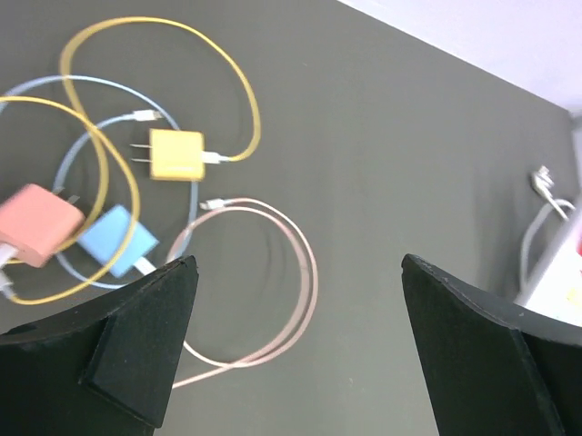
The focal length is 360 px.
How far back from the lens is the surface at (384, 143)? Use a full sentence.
From the viewpoint of this photo, the surface at (384, 143) is 475 mm away.
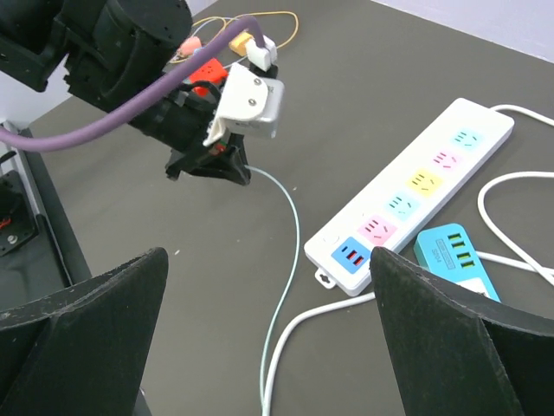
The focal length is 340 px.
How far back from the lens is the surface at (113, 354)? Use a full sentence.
From the viewpoint of this photo, the surface at (113, 354) is 99 mm away.
